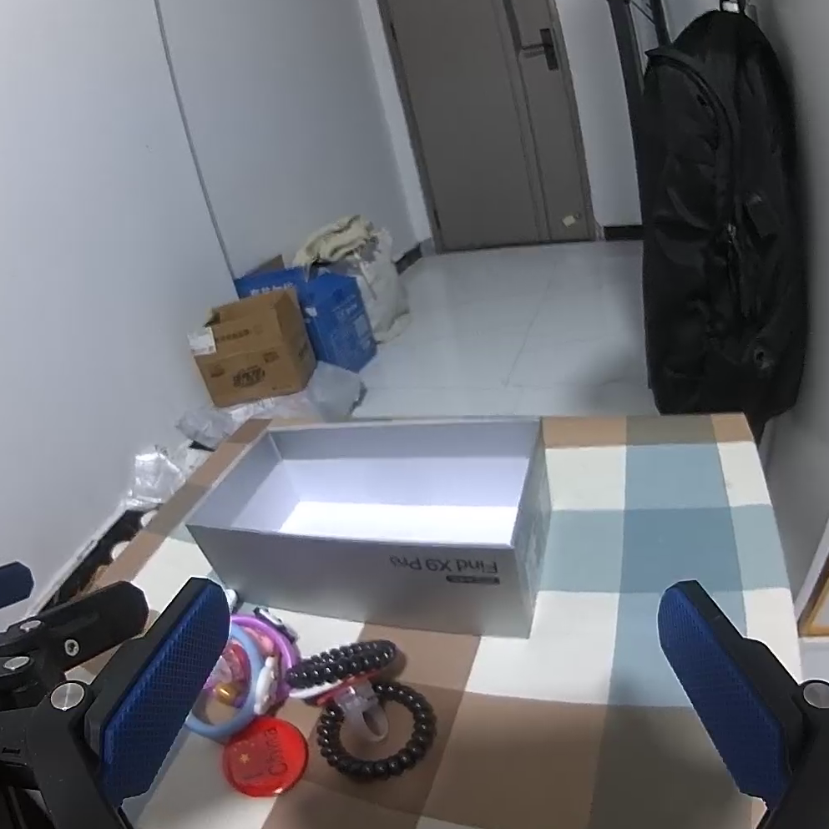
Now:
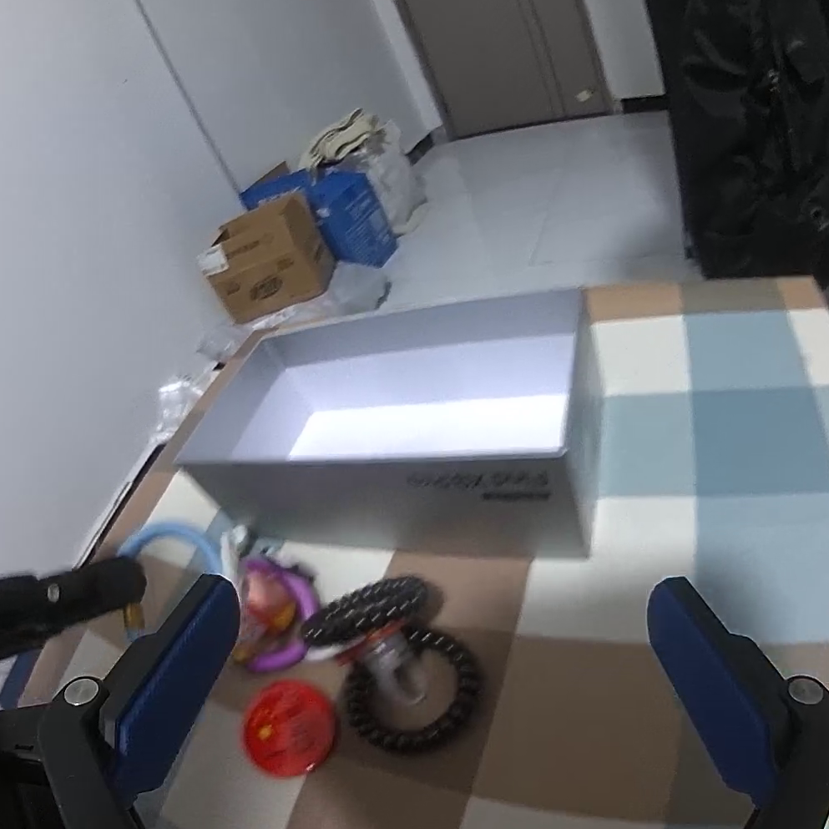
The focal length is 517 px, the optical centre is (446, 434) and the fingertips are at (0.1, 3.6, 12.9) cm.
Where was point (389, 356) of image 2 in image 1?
[372, 459]
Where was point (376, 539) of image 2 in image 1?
[350, 610]
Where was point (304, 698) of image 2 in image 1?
[281, 732]
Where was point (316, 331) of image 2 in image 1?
[312, 431]
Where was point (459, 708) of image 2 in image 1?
[415, 746]
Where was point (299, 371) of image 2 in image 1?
[293, 463]
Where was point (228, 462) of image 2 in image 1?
[229, 529]
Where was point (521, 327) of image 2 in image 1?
[485, 447]
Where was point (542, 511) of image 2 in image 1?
[492, 595]
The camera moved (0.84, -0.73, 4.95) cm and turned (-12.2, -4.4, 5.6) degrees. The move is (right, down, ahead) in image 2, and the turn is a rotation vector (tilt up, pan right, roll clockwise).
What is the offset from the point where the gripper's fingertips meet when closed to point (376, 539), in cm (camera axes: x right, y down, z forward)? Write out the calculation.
In image 1: (350, 610)
Lens distortion: too large to triangulate
Estimated depth ≈ 21.8 cm
Right of the camera = (x − centre x) × depth ÷ focal length = (376 − 446) × 21.8 ÷ 517 = -3.0 cm
Down from the camera = (y − centre y) × depth ÷ focal length = (539 − 434) × 21.8 ÷ 517 = 4.4 cm
From the fingertips = (right, down, depth) − fingertips = (-3.0, 4.4, 21.8) − (0.1, 3.6, 12.9) = (-3.1, 0.8, 8.9) cm
Would the fingertips close on that exact spot? no
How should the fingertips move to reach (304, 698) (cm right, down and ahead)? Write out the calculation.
In image 1: (281, 732)
Lens distortion: too large to triangulate
Estimated depth ≈ 17.7 cm
Right of the camera ≈ -5.6 cm
Down from the camera ≈ 10.3 cm
From the fingertips = (right, down, depth) − fingertips = (-5.6, 10.3, 17.7) − (0.1, 3.6, 12.9) = (-5.7, 6.7, 4.8) cm
Would the fingertips close on that exact spot? no
